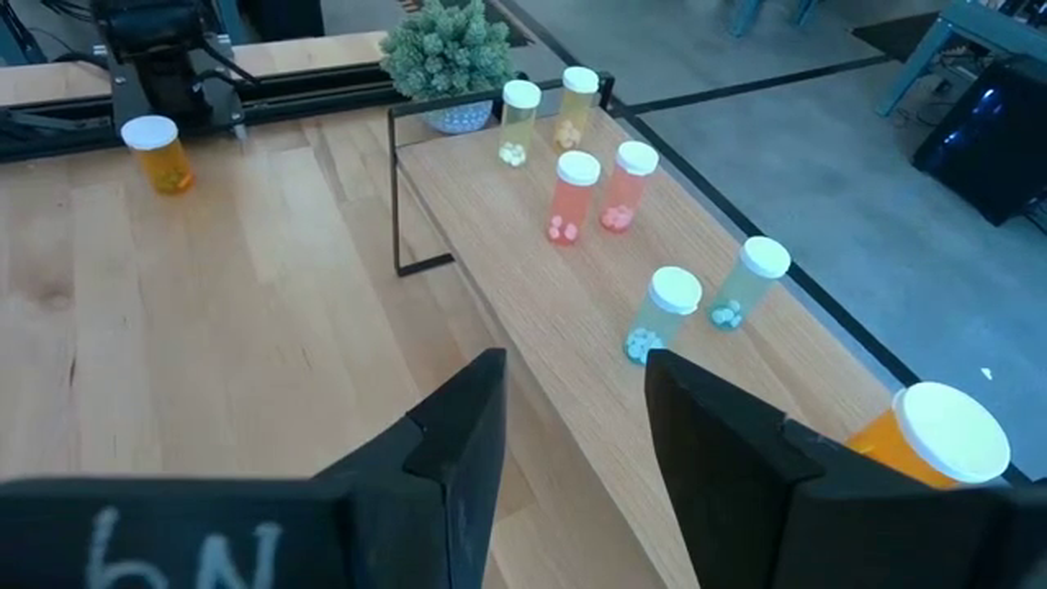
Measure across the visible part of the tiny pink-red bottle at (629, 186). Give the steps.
Actual size ≈ 6.6 cm
Edge pixels: (617, 233), (641, 143)
Size in the image = √((641 - 617)² + (233 - 143)²) = 93 px
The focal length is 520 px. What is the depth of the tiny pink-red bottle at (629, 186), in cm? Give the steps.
Distance = focal length · actual size / size in the image = 520 · 6.6 / 93 = 36.9 cm
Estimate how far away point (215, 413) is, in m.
0.402
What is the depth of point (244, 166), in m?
0.585
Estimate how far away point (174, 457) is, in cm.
37.7
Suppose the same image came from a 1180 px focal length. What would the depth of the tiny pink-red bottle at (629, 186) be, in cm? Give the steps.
Distance = focal length · actual size / size in the image = 1180 · 6.6 / 93 = 83.7 cm
